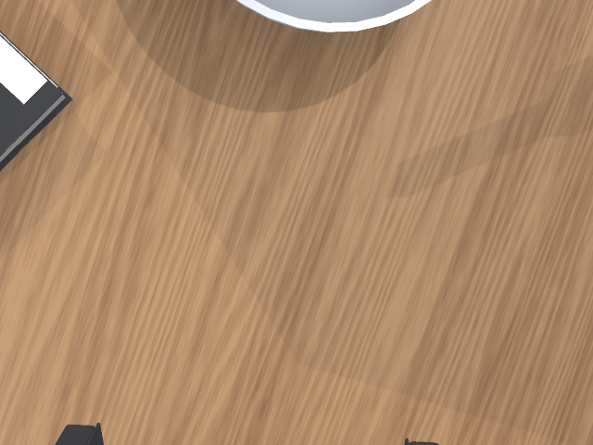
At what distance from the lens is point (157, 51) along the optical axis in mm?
188

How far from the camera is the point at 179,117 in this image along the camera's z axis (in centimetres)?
19.1

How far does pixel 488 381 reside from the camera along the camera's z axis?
8.55 inches

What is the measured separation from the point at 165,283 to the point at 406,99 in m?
0.129

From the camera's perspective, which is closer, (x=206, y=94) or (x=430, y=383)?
(x=206, y=94)

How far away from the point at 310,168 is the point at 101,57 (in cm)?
9.5

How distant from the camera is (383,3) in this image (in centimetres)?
18.0

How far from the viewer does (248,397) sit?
203mm

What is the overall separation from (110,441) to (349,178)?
0.150 meters

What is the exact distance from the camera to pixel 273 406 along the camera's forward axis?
204 mm

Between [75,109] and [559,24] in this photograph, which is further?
[559,24]

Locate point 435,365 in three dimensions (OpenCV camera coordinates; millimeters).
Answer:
(63, 65, 213)

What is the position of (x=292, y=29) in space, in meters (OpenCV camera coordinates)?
(-0.002, -0.080, 0.195)

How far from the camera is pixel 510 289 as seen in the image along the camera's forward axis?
21.6cm

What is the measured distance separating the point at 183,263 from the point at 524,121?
163 mm

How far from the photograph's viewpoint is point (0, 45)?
17.0 cm

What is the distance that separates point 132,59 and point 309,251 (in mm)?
106

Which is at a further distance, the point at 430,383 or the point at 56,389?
the point at 430,383

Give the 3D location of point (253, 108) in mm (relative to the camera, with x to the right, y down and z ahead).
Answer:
(-18, -48, 195)

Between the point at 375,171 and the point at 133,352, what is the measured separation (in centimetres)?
12.7

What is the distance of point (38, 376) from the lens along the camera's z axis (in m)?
0.191
